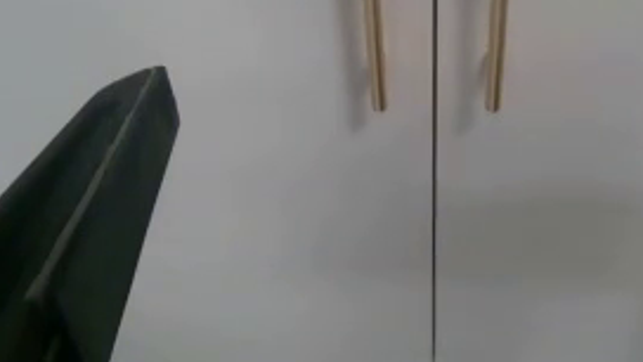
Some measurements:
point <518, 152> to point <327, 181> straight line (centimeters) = 14.9
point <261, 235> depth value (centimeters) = 66.1
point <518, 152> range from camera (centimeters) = 56.8
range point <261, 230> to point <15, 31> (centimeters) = 24.8
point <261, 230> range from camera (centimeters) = 65.5
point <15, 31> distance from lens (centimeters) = 51.1
